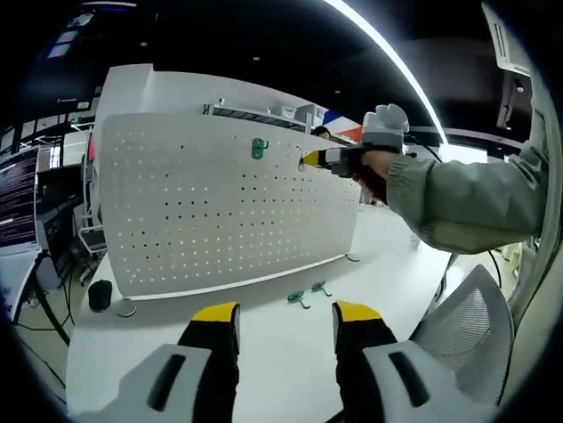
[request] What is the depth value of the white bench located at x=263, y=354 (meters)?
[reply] That's 0.234 m.
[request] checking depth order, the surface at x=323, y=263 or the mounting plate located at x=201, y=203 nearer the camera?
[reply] The mounting plate located at x=201, y=203 sits closer.
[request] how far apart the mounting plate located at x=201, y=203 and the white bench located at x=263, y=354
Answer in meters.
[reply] roughly 0.289 m
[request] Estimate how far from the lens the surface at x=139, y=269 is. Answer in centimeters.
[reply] Depth: 28.2 cm.
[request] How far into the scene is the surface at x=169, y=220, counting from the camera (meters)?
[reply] Its depth is about 0.305 m.
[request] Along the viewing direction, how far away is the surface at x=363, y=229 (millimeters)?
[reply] Somewhere near 1016 mm.
